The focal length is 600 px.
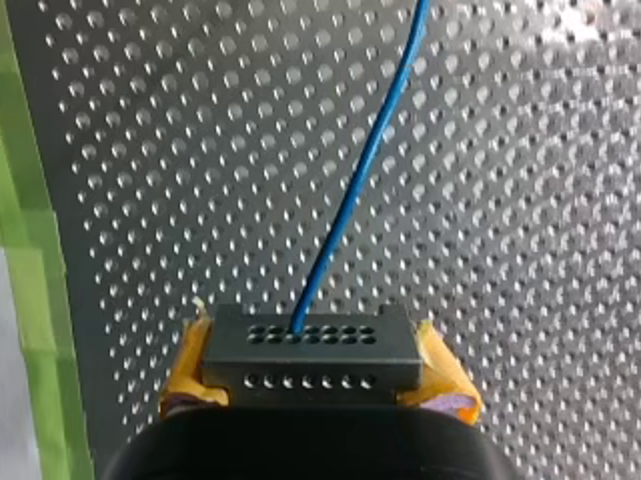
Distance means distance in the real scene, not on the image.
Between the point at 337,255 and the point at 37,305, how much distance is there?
22.4cm

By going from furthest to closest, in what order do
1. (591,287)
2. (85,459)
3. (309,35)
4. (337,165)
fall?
(85,459)
(591,287)
(337,165)
(309,35)

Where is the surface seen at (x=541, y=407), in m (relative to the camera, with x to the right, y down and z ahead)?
(0.171, 0.129, 0.470)

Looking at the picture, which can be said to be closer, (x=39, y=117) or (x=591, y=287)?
(x=39, y=117)

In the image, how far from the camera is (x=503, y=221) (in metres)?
0.419

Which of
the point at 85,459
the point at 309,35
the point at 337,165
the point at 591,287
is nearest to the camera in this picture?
the point at 309,35

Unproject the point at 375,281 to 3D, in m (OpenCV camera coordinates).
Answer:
(0.040, 0.030, 0.433)

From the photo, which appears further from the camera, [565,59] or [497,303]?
[497,303]

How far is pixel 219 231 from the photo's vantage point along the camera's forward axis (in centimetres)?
42.3

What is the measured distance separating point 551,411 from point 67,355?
37.5 cm

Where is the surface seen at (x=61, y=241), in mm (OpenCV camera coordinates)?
(-183, 1, 423)

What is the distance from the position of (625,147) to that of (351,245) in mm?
189

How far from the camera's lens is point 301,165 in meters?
0.408

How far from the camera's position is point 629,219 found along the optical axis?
16.50 inches

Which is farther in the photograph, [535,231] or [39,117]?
[535,231]

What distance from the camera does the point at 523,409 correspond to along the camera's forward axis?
1.537 feet

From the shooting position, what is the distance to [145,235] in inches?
16.59

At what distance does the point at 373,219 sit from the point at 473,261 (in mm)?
78

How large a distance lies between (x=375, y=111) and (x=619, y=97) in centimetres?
15.4

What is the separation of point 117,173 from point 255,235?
0.335ft

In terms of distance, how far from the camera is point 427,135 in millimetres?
399

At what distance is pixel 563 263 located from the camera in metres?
0.429

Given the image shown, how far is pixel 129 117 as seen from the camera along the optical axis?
1.294 feet
